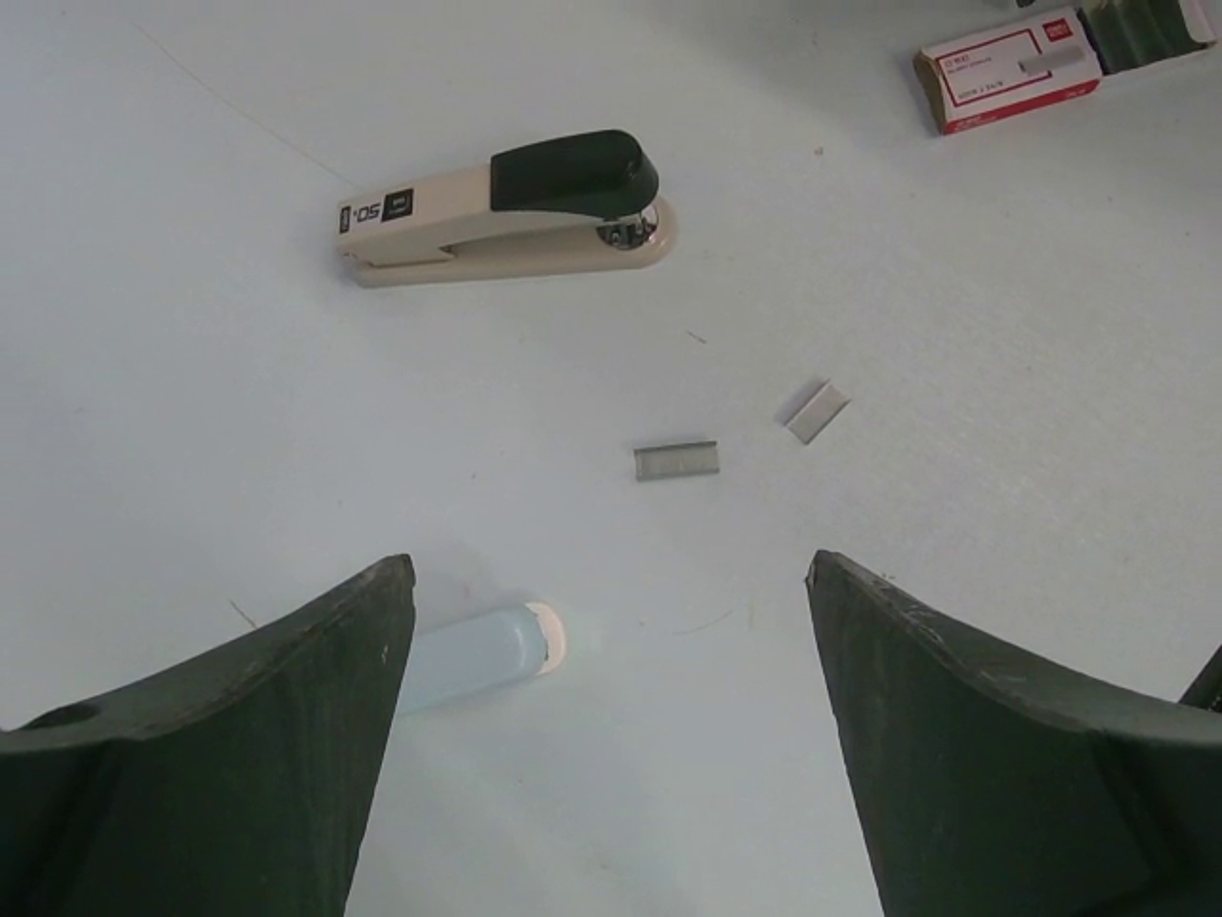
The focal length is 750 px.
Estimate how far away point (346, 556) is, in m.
0.333
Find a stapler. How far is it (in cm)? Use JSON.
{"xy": [566, 205], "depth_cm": 29.4}
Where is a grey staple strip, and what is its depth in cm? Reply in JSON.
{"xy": [684, 459], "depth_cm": 32.0}
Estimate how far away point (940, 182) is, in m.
0.327
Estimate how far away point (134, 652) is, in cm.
34.0
